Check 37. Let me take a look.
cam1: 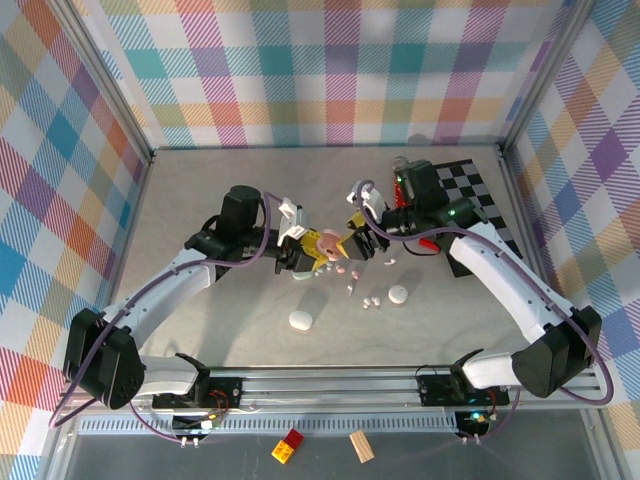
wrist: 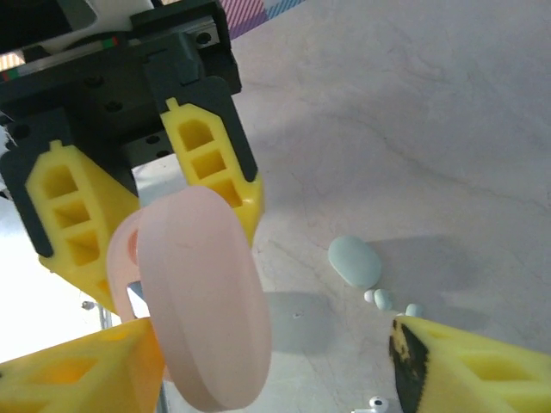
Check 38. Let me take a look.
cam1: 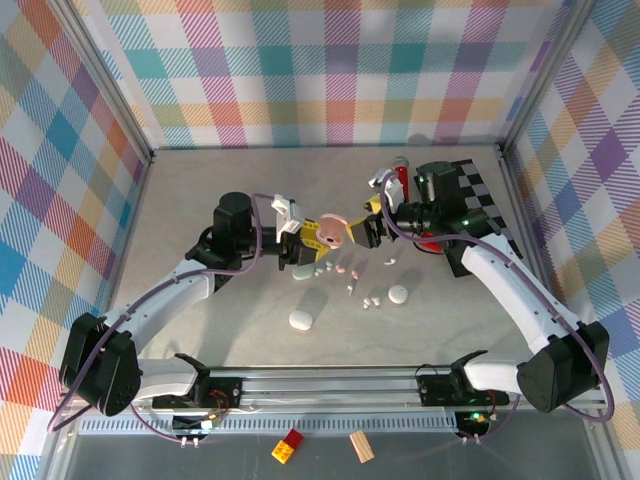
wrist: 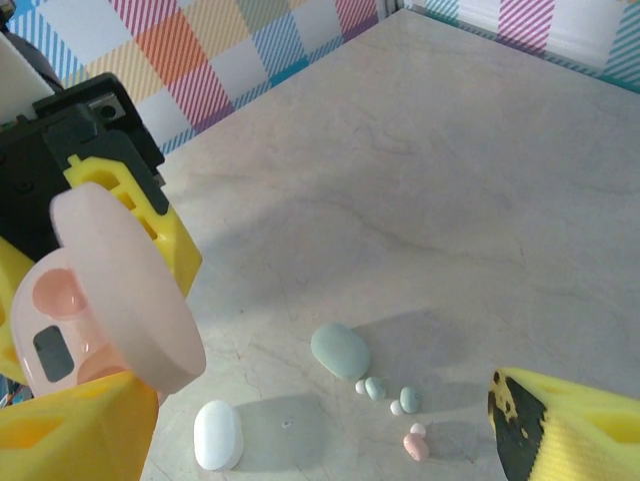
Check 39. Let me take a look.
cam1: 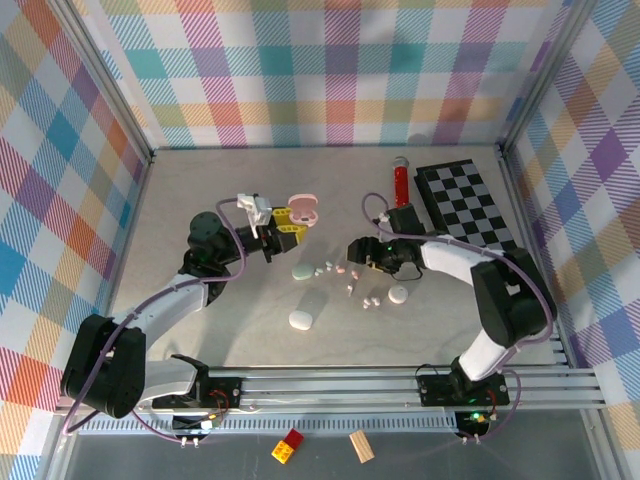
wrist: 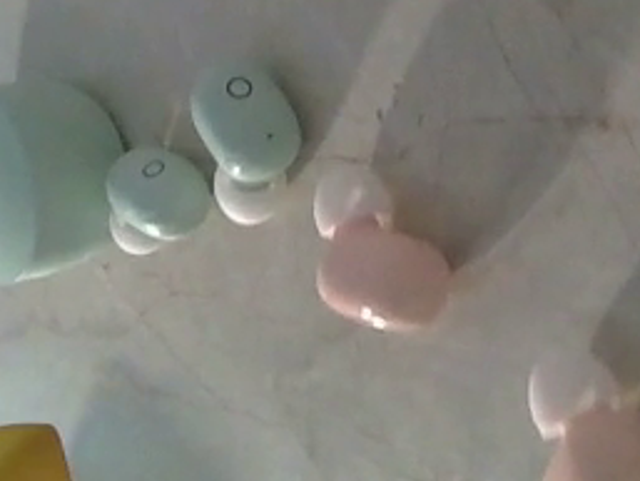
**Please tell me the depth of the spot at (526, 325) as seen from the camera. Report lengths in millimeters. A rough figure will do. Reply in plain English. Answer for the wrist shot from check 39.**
About 143 millimetres from the camera.

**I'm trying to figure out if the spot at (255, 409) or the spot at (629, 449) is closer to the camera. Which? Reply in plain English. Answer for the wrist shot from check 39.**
The spot at (629, 449) sits closer.

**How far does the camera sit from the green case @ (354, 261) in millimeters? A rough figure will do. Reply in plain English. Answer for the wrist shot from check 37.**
Estimated at 339 millimetres.

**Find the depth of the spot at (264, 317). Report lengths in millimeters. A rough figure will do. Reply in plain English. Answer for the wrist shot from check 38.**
That's 436 millimetres.

